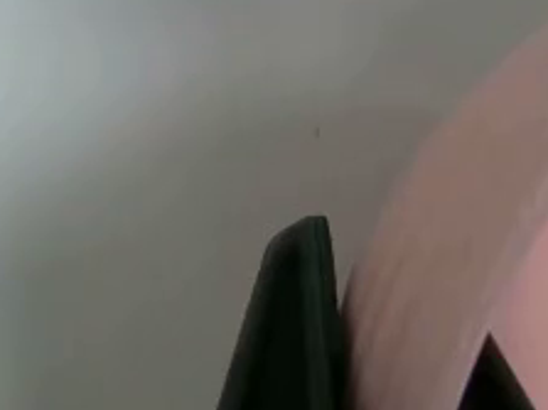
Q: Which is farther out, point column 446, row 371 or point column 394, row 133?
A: point column 394, row 133
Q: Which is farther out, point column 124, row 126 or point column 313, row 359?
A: point column 124, row 126
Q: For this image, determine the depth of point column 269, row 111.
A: 175 millimeters
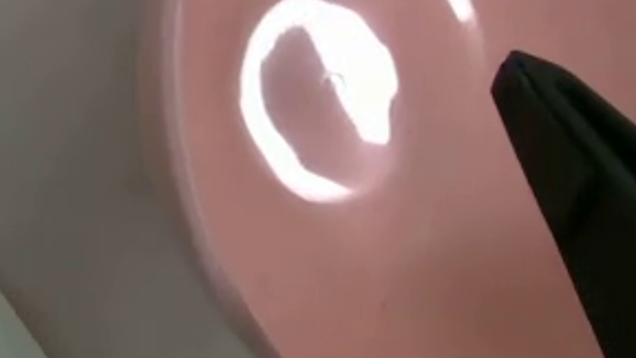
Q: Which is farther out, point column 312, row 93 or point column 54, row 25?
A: point column 312, row 93
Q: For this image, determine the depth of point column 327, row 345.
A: 164 millimeters
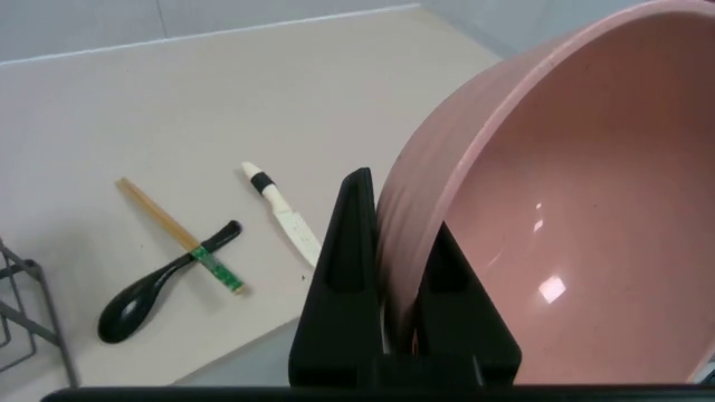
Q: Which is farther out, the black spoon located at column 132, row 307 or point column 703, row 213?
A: the black spoon located at column 132, row 307
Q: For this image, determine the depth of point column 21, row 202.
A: 409 millimeters
